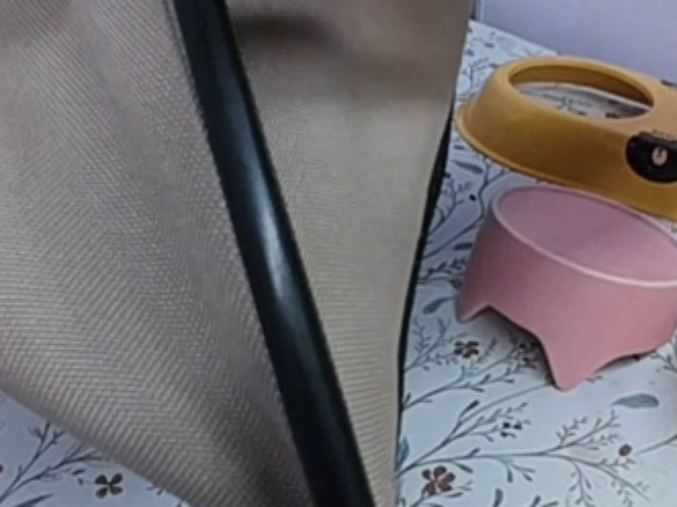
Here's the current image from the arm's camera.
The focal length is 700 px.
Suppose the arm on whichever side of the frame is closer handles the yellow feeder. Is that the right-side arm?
Yes.

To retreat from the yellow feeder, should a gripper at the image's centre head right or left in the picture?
Left.

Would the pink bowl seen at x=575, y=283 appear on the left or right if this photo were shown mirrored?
Left.

